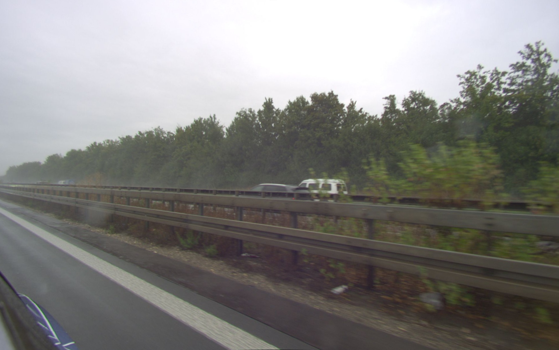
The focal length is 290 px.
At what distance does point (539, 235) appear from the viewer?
2.80 m

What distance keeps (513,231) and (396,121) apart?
1219 inches

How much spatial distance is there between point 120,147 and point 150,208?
7508cm

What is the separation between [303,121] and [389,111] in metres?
10.5

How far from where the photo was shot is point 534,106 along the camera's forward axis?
80.4 ft

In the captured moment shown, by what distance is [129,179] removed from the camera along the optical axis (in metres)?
67.8

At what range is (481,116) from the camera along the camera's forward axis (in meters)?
25.4

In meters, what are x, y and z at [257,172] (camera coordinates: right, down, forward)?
(-2.56, -0.26, 42.29)

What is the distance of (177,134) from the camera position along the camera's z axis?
6146 cm

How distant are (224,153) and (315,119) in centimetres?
1560

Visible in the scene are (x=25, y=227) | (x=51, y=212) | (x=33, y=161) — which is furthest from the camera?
(x=51, y=212)

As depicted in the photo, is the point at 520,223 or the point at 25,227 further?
the point at 25,227

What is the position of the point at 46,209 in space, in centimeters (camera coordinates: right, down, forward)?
(-1121, 171, 1424)

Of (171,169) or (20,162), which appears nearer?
(20,162)

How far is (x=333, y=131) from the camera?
36805 millimetres

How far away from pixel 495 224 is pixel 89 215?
13.5m

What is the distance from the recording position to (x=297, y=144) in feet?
120

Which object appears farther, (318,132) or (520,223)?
(318,132)

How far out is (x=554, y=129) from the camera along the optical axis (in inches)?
853

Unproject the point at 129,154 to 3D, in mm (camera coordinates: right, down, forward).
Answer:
(-36055, -4644, 71739)

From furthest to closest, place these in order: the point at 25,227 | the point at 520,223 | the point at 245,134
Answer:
the point at 245,134 > the point at 25,227 > the point at 520,223

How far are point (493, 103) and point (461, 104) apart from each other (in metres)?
3.38

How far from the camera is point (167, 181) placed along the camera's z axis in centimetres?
5443
